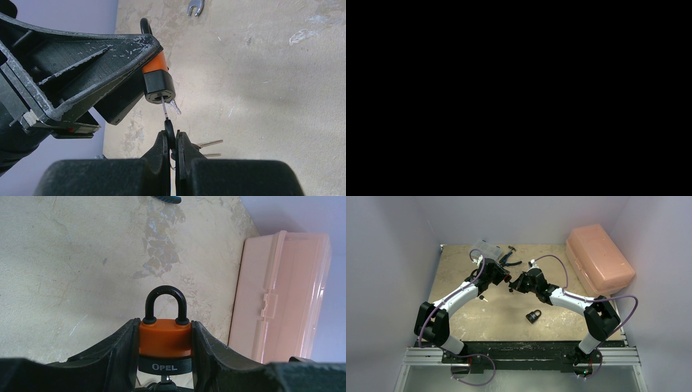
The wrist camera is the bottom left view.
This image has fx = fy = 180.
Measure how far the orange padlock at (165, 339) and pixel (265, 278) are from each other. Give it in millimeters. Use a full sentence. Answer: The direct distance between the orange padlock at (165, 339) and pixel (265, 278) works out to 465 millimetres.
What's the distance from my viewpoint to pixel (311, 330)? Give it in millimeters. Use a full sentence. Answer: Seen from the camera, pixel (311, 330) lies at a depth of 462 millimetres.
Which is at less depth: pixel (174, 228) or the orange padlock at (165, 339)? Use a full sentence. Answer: When pixel (174, 228) and the orange padlock at (165, 339) are compared by distance to the camera, the closer is the orange padlock at (165, 339).
